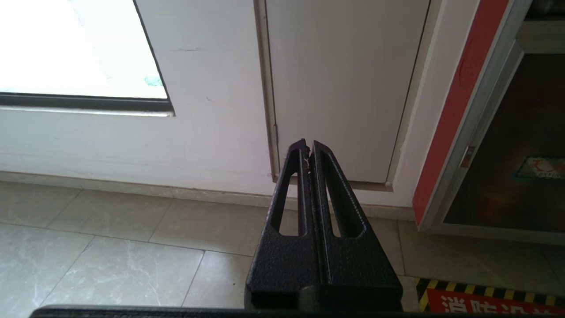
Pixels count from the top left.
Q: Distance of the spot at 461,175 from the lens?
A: Roughly 0.964 m.
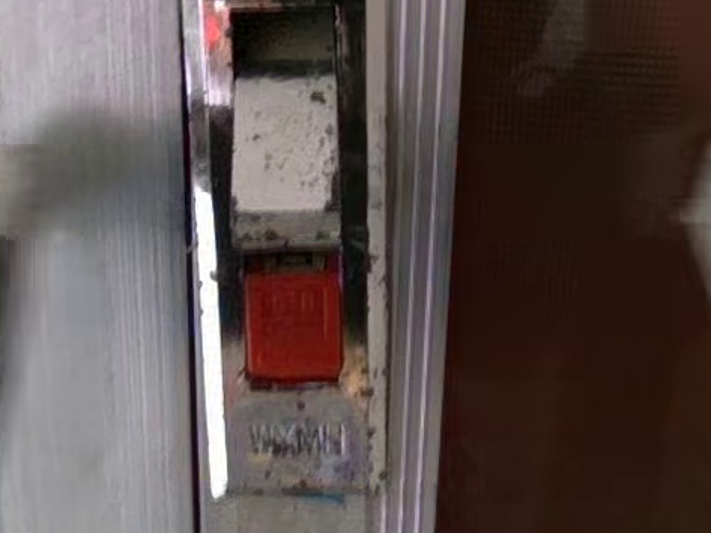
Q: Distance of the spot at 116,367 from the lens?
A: Roughly 0.329 m.
